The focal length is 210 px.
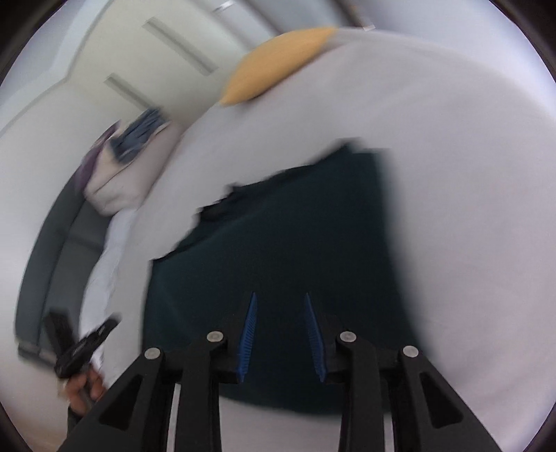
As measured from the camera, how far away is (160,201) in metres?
0.737

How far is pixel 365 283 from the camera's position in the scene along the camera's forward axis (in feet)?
0.489

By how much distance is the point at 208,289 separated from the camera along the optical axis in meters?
0.248

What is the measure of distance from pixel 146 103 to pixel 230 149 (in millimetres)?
2132

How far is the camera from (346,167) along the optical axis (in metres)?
0.205

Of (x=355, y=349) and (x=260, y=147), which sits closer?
(x=355, y=349)

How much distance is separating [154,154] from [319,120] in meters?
1.174

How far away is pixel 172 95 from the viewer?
1.633 m

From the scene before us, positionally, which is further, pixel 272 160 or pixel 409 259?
pixel 272 160

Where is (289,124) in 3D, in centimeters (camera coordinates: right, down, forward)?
(1.9, -21.4, 36.0)

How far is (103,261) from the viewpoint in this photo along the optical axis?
0.943m

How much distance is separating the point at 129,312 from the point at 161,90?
217.5 cm

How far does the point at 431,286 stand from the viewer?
0.119m

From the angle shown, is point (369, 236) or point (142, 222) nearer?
point (369, 236)

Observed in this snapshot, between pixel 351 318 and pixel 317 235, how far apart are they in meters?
0.079

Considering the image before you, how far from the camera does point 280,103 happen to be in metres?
0.448

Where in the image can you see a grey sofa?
(52,261)

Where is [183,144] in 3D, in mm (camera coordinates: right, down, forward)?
(-551, -548, 1053)
